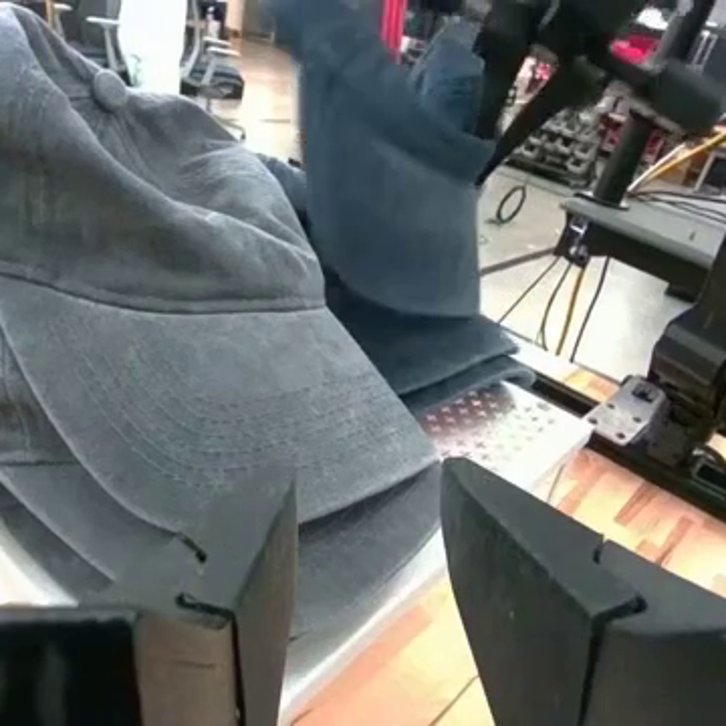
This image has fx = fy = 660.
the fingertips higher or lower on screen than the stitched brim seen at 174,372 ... lower
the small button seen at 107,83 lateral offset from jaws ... 94 mm to the left
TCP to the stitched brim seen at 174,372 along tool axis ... 98 mm
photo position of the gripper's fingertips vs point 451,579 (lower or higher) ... higher
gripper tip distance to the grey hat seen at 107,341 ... 116 mm
